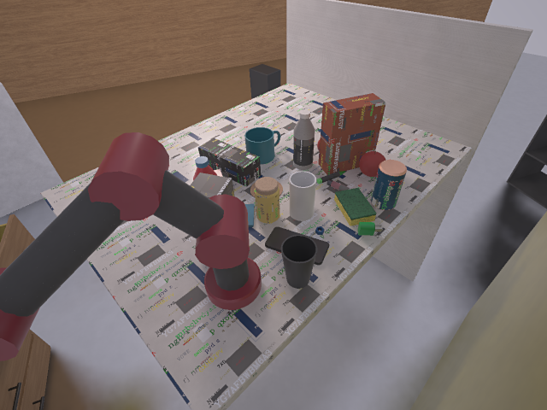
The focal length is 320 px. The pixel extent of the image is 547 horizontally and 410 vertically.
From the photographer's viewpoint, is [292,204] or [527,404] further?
[292,204]

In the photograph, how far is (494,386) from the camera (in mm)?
370

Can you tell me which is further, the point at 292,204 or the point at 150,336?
the point at 292,204

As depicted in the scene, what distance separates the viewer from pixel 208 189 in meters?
0.635

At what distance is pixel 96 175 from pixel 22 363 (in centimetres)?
118.0

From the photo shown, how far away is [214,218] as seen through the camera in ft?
1.695

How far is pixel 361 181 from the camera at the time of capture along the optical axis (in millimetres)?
931

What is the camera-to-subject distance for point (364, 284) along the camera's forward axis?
5.101 ft

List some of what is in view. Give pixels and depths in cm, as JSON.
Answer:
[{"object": "cup", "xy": [298, 253], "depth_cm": 67.7}, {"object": "charger", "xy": [368, 228], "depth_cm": 75.5}, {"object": "jar", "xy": [267, 199], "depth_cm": 75.4}, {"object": "mug", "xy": [302, 196], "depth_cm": 76.2}]

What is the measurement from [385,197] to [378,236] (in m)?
0.104

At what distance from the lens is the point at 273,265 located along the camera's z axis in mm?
721

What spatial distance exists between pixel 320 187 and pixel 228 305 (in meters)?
0.445

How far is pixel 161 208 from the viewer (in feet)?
1.549

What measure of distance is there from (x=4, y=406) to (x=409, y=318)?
1.531m

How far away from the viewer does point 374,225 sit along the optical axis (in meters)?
0.754

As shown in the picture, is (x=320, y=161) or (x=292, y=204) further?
(x=320, y=161)

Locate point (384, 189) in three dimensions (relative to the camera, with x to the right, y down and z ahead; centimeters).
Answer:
(27.7, -4.0, 79.3)

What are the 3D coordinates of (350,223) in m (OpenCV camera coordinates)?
(0.194, 0.046, 0.793)
